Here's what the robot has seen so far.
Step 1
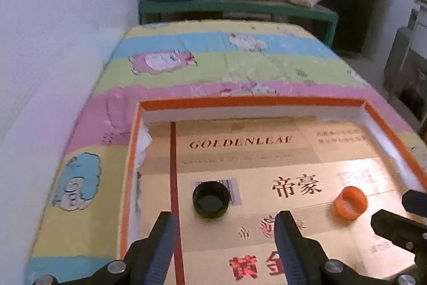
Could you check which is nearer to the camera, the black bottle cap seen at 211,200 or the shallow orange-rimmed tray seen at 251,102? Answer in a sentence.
The black bottle cap is nearer the lens.

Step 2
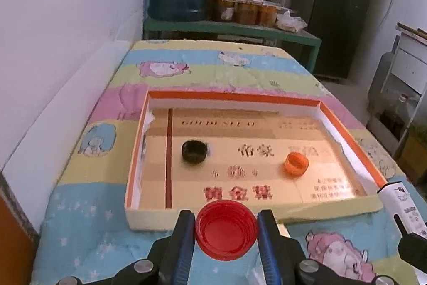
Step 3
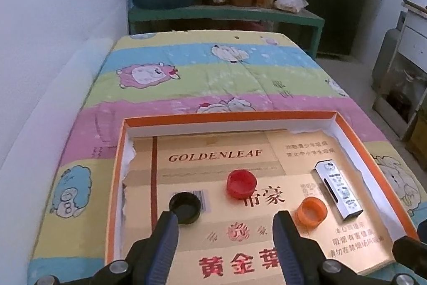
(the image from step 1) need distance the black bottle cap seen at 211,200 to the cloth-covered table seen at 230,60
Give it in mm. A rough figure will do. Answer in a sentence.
The distance is about 304 millimeters.

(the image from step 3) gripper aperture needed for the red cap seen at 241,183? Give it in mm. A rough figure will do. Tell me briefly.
32 millimeters or so.

